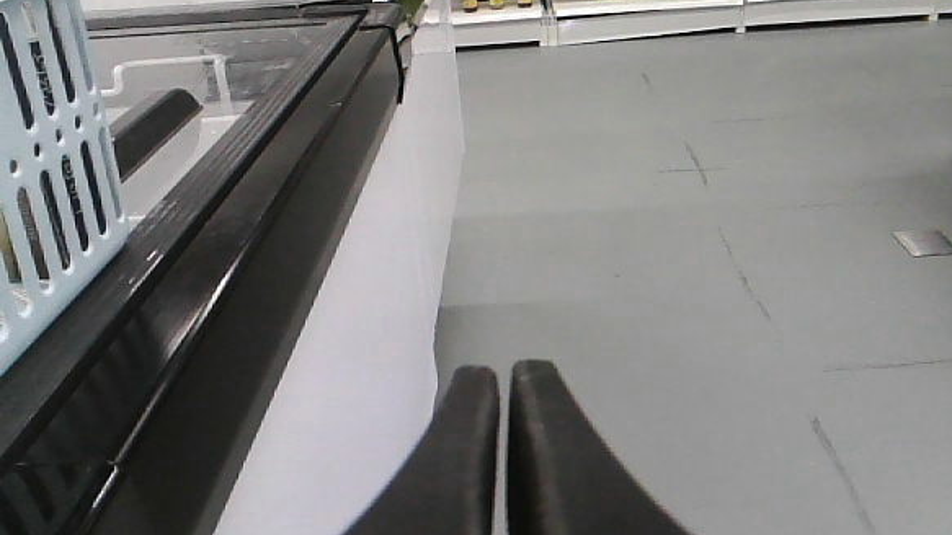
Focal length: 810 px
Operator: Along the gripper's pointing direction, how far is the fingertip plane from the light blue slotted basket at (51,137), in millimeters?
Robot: Around 224mm.
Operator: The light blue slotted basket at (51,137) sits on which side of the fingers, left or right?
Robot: Left.
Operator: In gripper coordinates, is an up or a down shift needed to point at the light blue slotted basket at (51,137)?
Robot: Down.
